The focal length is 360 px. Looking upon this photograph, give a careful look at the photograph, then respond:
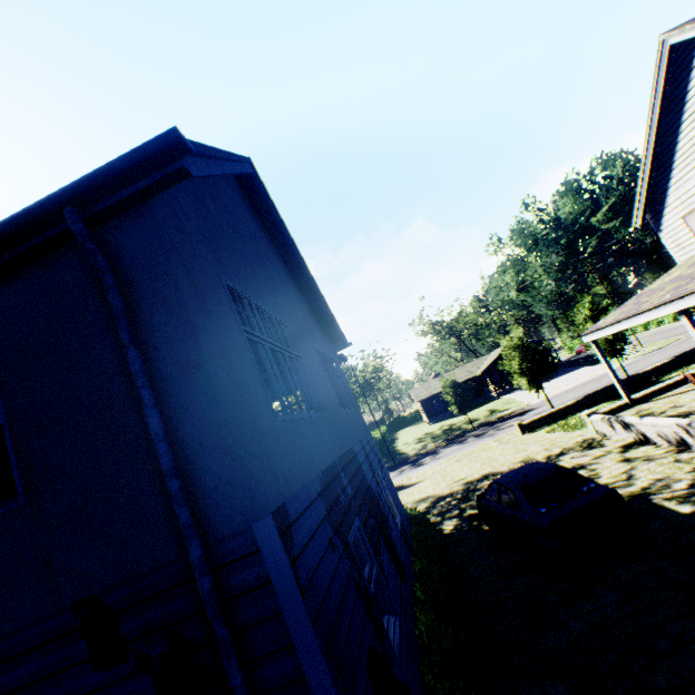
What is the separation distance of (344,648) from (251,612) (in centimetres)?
107

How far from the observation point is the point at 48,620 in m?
3.05

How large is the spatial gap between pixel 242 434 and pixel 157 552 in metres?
1.18

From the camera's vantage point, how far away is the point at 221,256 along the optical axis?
16.7ft

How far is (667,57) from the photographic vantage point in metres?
12.1

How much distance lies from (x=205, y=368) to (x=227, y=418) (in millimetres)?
505

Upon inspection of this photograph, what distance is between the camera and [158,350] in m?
3.31

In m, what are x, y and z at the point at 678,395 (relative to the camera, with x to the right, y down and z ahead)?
(12.43, 1.82, 13.45)

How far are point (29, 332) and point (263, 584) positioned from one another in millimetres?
3324

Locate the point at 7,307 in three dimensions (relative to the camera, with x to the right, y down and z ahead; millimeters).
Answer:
(-3499, -406, 3642)

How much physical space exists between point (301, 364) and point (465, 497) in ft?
35.9

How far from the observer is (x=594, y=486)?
7.63 metres

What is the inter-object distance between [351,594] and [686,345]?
40.3 metres

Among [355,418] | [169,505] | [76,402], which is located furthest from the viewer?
[355,418]

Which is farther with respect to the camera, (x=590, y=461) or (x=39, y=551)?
(x=590, y=461)

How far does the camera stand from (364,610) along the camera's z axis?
13.7 ft

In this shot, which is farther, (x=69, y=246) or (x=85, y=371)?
(x=69, y=246)

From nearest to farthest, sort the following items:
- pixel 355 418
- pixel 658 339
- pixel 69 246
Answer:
pixel 69 246 → pixel 355 418 → pixel 658 339

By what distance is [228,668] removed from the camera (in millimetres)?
2652

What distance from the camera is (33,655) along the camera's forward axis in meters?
3.02

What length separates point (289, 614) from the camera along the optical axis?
2.76m

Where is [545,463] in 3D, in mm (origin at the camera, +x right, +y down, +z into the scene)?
(4963, 2928, 8968)

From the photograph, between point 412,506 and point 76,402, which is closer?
point 76,402
